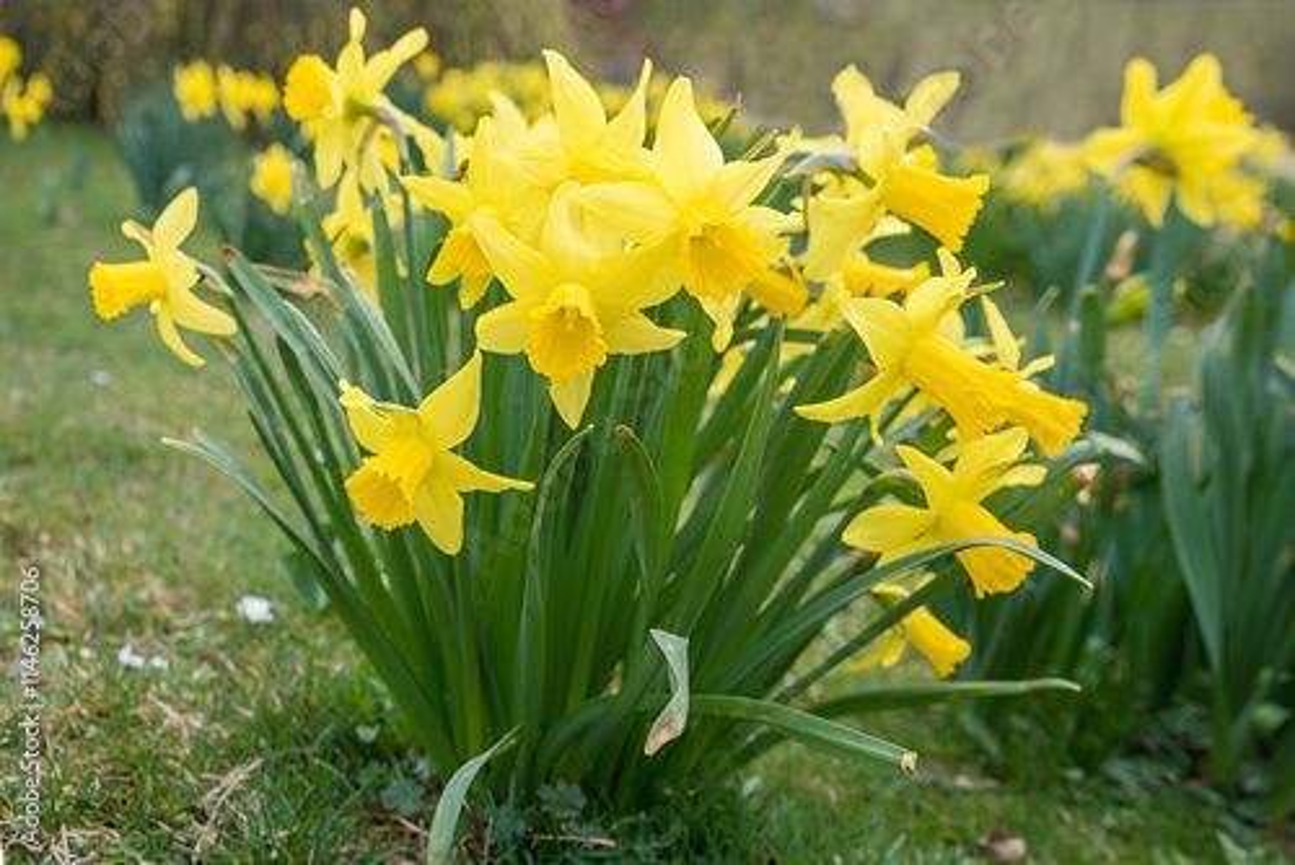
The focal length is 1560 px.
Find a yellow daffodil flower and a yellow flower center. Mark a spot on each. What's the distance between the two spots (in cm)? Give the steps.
Yellow daffodil flower: at (573, 301), depth: about 57.7 cm
Yellow flower center: at (962, 384), depth: about 62.4 cm
Difference across the image: about 15.6 cm
Depth difference = 62.4 - 57.7 = 4.7 cm
Straight-line distance = sqrt(difference across the image^2 + depth difference^2) = sqrt(15.6^2 + 4.7^2) = 16.3 cm
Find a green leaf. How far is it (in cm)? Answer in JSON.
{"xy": [809, 731], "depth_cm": 64.9}
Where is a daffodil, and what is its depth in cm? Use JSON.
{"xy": [698, 208], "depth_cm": 58.5}
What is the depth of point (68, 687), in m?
0.833
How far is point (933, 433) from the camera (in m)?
0.715
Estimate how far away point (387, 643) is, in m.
0.736
